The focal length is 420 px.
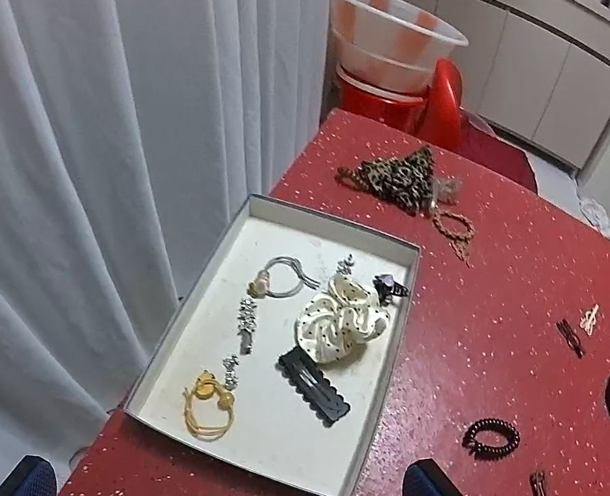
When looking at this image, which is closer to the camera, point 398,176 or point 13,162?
point 13,162

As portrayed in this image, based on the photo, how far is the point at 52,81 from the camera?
37.7cm

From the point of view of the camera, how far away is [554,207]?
24.41 inches

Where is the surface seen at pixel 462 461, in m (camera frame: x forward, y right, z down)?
(0.340, 0.159, 0.190)

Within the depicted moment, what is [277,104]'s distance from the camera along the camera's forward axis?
36.51 inches

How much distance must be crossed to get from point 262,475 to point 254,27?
2.219ft

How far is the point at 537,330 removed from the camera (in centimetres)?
44.9

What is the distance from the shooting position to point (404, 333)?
424 mm

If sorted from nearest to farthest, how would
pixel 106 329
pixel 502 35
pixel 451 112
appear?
pixel 106 329 → pixel 451 112 → pixel 502 35

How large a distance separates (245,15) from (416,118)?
2.774 ft

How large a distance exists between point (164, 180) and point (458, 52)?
4.901ft

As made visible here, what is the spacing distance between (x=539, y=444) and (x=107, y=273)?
23.84 inches

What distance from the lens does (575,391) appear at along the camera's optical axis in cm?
40.3

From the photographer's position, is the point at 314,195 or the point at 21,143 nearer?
the point at 21,143

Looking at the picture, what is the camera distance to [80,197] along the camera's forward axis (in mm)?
503

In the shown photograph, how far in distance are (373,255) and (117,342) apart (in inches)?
18.06

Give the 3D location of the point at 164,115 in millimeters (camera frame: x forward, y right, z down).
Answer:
(581, -199, -207)

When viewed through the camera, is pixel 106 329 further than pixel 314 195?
Yes

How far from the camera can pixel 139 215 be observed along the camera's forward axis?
57.8 cm

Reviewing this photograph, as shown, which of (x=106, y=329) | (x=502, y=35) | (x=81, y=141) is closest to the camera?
(x=81, y=141)

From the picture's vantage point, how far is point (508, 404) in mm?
383

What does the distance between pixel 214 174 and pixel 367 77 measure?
2.492 ft

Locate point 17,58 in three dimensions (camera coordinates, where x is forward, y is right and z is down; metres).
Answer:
(0.289, -0.245, -0.193)
